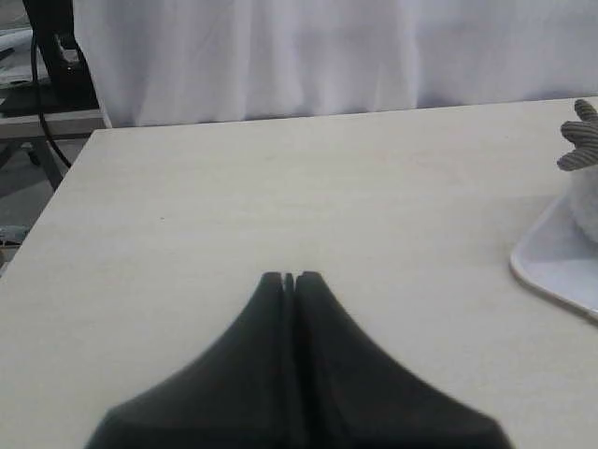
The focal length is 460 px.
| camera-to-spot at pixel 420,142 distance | 60.7 cm |
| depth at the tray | 39.7 cm |
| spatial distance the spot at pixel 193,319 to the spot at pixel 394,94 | 47.0 cm |
